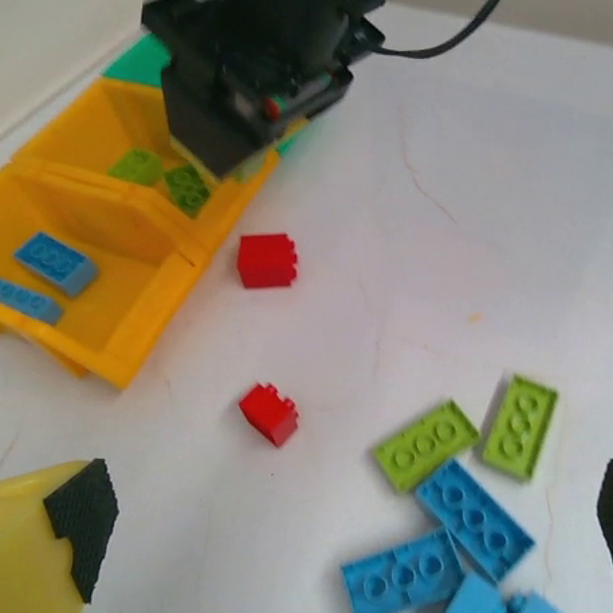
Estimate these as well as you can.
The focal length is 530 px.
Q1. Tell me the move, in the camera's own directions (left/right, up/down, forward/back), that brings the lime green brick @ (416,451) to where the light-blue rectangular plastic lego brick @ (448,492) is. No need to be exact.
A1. right by 16 millimeters, down by 17 millimeters, back by 25 millimeters

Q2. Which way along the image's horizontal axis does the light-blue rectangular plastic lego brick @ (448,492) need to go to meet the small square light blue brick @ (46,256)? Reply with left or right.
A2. left

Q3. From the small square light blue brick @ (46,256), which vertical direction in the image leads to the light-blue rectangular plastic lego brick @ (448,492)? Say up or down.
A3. down

